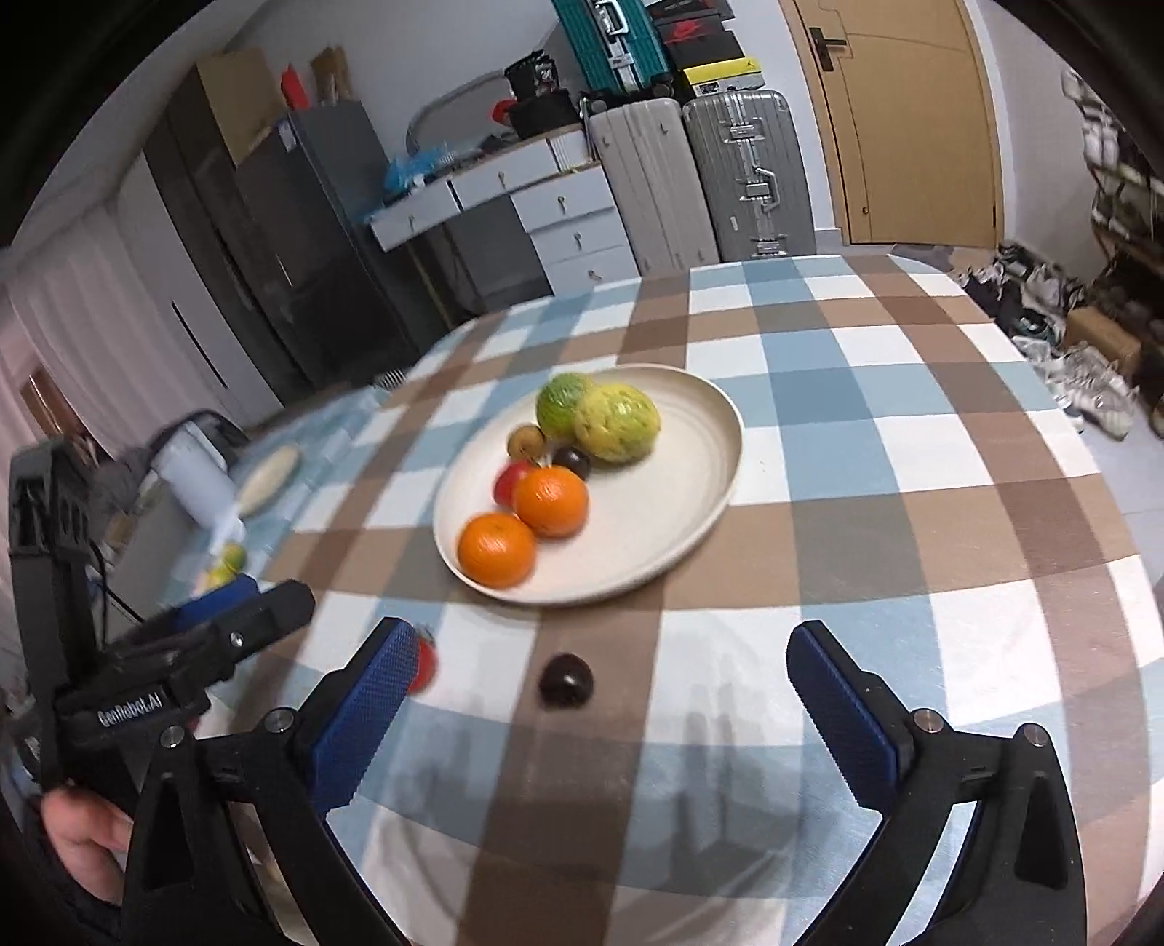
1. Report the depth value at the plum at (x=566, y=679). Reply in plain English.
The plum at (x=566, y=679) sits about 0.188 meters away.
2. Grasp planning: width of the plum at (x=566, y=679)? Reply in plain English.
Around 0.026 meters across.
